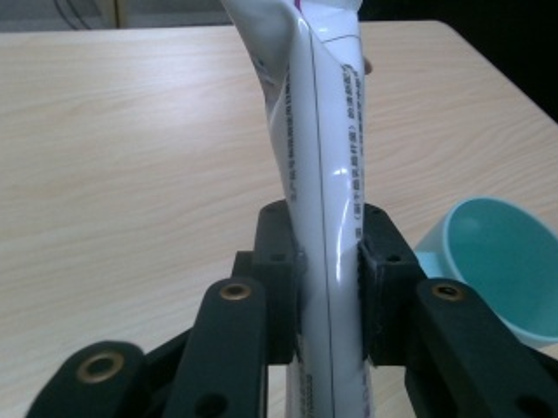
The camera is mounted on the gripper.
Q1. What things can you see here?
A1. A white tube, a teal cup, black gripper jaws and a wooden table

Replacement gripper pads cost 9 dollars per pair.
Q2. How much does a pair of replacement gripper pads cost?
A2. 9 dollars

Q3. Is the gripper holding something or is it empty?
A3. The gripper is holding something between its two jaws.

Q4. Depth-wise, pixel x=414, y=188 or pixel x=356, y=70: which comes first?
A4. Pixel x=356, y=70.

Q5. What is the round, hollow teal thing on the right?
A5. It looks like a teal cup.

